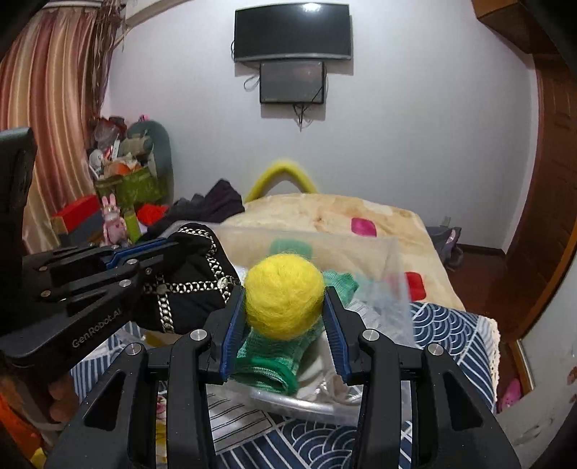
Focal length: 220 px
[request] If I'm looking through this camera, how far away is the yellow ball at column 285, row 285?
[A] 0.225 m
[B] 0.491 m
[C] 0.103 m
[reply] C
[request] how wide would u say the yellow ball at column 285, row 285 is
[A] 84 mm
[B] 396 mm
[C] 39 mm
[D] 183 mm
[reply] C
